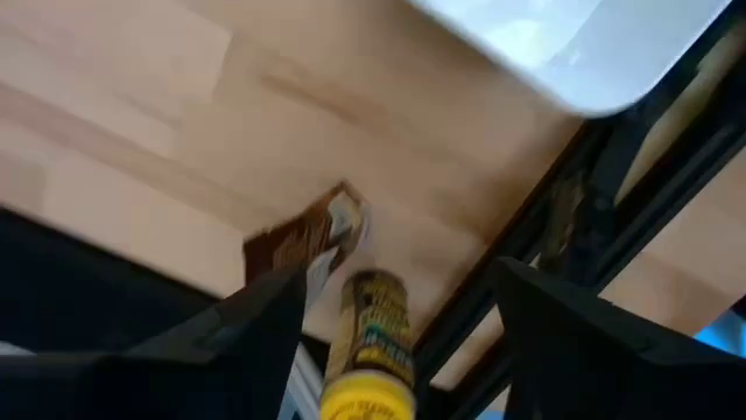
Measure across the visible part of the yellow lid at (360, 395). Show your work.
Physical size ≈ 4.5 cm
Opposite edges: (323, 395), (412, 395)
Size in pixels = 412 - 323 = 89 px
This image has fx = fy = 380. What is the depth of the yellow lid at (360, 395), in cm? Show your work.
Depth = focal length * physical size / size in pixels = 380 * 4.5 / 89 = 19.2 cm
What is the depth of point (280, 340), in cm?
6.3
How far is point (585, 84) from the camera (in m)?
0.15
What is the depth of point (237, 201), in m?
0.26
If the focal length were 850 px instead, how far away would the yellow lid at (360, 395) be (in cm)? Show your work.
Depth = focal length * physical size / size in pixels = 850 * 4.5 / 89 = 43.0 cm
